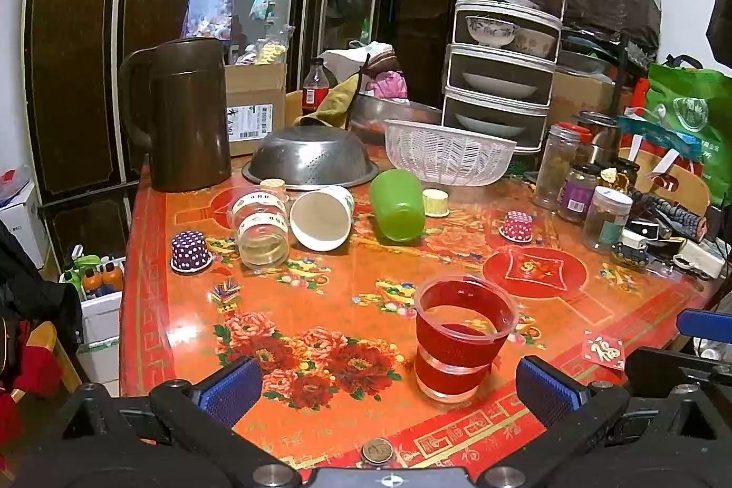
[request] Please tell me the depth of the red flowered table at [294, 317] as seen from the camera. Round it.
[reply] 0.35 metres
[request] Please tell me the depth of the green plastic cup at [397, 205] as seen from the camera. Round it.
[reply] 0.46 metres
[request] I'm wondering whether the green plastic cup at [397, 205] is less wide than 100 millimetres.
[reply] yes
